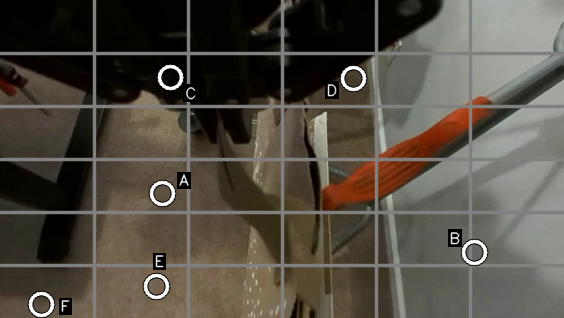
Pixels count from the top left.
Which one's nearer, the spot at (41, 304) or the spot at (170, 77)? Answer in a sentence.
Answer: The spot at (41, 304) and the spot at (170, 77) differ in depth, and the closer of them is the spot at (170, 77).
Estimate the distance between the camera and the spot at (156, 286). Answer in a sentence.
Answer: The spot at (156, 286) is at a depth of 1.24 meters.
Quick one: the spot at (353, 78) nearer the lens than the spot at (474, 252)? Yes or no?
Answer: no
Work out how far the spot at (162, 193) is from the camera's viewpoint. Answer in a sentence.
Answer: The distance from the camera to the spot at (162, 193) is 1.33 meters.
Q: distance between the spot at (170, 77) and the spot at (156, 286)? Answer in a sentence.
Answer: The spot at (170, 77) and the spot at (156, 286) sit about 1.26 meters from each other.
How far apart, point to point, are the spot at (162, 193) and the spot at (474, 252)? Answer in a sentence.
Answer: Measured point to point, the spot at (162, 193) and the spot at (474, 252) are 0.99 meters apart.
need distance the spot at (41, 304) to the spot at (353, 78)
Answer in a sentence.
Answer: As the crow flies, the spot at (41, 304) to the spot at (353, 78) is 1.33 meters.
